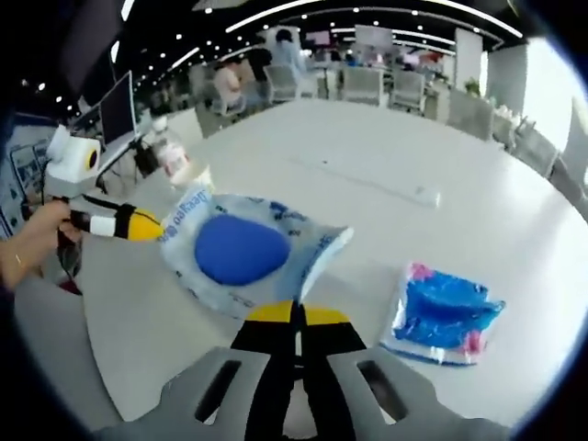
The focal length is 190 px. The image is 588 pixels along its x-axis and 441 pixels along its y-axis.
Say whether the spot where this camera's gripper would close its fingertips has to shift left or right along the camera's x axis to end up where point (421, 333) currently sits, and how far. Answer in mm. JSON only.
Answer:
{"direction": "right", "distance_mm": 107}

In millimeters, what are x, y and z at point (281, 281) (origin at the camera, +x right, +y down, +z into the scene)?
(-13, 53, 153)

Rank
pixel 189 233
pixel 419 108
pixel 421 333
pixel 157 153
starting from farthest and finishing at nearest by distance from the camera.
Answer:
1. pixel 419 108
2. pixel 157 153
3. pixel 189 233
4. pixel 421 333

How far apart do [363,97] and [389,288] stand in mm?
2290

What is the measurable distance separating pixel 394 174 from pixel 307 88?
2.29 m

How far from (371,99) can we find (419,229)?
2152 mm

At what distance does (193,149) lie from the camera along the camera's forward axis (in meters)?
0.58

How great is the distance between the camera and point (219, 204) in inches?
8.97

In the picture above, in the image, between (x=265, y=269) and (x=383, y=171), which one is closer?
(x=265, y=269)

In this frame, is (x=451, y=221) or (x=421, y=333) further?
(x=451, y=221)

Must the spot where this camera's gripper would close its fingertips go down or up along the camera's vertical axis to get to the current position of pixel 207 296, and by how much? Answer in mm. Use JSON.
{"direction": "down", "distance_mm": 21}

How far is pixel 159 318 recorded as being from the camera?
0.18m

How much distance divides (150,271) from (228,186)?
221mm

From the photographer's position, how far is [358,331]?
0.16m

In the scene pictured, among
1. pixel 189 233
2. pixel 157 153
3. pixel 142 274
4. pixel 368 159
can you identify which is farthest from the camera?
pixel 368 159

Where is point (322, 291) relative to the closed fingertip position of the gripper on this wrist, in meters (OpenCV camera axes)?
(0.016, 0.026, 0.073)

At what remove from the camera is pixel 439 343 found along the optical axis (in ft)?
0.41

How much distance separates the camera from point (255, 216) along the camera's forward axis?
0.691 feet

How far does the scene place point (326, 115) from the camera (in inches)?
25.37

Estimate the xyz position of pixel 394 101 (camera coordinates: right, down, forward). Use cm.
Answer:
(134.2, -159.9, 211.4)

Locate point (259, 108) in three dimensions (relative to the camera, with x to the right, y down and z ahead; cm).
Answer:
(-55.5, -158.0, 250.6)

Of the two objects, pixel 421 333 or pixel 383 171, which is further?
pixel 383 171

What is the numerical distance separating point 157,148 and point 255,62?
3301 millimetres

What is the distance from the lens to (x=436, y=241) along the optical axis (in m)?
0.22

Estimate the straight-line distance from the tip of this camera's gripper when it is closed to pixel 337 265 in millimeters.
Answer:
101

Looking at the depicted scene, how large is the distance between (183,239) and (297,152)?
32.7 centimetres

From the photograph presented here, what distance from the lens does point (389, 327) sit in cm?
15.1
